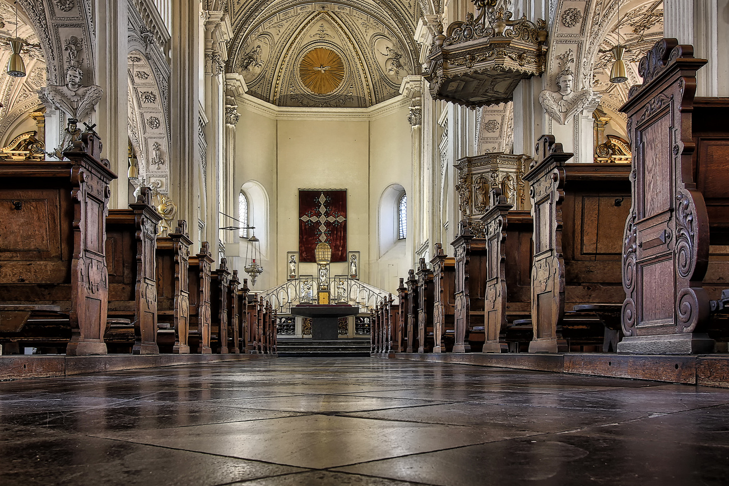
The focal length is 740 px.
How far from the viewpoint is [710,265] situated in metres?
4.18

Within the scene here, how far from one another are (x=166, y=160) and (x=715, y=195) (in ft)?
42.3

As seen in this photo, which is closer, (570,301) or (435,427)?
(435,427)

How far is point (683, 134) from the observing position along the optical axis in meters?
3.37

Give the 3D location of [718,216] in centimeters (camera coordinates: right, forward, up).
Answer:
(166, 351, 13)

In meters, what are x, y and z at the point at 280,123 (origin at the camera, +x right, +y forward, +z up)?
(-3.25, 28.64, 4.64)

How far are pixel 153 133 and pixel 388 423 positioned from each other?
14309mm

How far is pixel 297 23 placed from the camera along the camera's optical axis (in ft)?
89.2

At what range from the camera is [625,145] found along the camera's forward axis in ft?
76.7

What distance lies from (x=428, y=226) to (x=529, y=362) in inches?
645

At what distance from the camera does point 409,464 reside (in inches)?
36.5

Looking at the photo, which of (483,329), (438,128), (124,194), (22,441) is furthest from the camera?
(438,128)

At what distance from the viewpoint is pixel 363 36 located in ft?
89.6

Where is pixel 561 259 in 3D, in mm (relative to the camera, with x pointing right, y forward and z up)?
(1353, 5135, -111)

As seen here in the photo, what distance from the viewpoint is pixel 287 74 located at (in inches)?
1115

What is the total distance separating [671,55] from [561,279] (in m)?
2.01

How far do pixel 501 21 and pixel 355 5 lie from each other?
55.3ft

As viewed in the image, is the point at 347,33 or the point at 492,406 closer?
the point at 492,406

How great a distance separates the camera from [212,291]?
10.6m

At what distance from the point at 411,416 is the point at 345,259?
86.1ft

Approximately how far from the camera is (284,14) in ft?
87.5

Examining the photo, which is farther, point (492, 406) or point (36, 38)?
point (36, 38)

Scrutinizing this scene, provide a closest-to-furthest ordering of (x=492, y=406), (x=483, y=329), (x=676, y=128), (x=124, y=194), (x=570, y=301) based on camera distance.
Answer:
(x=492, y=406)
(x=676, y=128)
(x=570, y=301)
(x=483, y=329)
(x=124, y=194)
